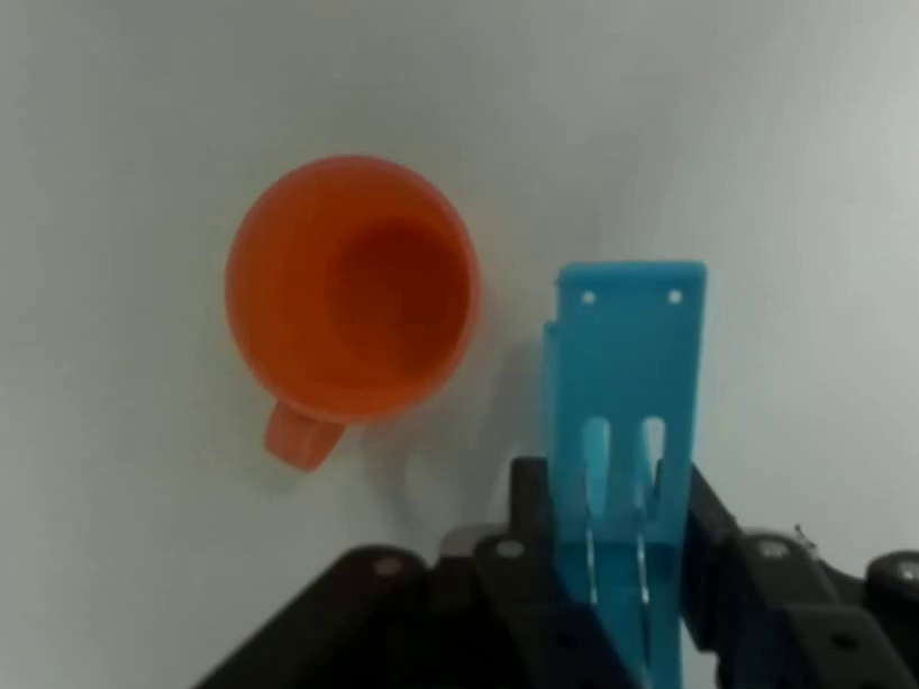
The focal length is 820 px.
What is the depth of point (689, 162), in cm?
20.0
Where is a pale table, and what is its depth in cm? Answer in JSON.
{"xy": [911, 282], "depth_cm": 19.2}
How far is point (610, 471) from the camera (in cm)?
14.1
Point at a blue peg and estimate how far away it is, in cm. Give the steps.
Location: (630, 359)
Opposite edges: (551, 472), (688, 480)
Size in the image = √((688 - 551)² + (480 - 472)²) = 137 px
Real size ≈ 2.3 cm
Distance from the camera = focal length · real size / size in the image = 820 · 2.3 / 137 = 13.8 cm
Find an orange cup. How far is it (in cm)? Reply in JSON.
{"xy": [383, 315], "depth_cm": 21.7}
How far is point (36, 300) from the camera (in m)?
0.247
